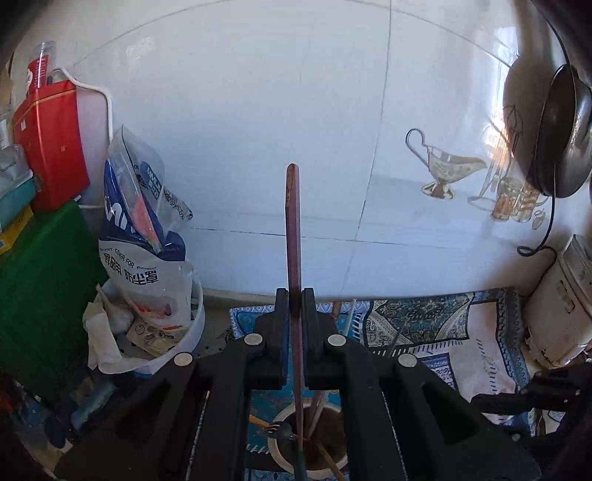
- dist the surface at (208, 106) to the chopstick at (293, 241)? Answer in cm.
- 18.6 cm
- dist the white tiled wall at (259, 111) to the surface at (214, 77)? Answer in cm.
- 6.4 cm
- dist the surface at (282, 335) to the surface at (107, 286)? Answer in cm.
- 36.8 cm
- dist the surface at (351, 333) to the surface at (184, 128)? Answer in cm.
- 39.6 cm
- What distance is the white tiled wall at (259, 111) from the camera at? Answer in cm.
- 20.6 cm
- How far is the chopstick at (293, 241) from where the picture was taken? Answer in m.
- 0.125 m
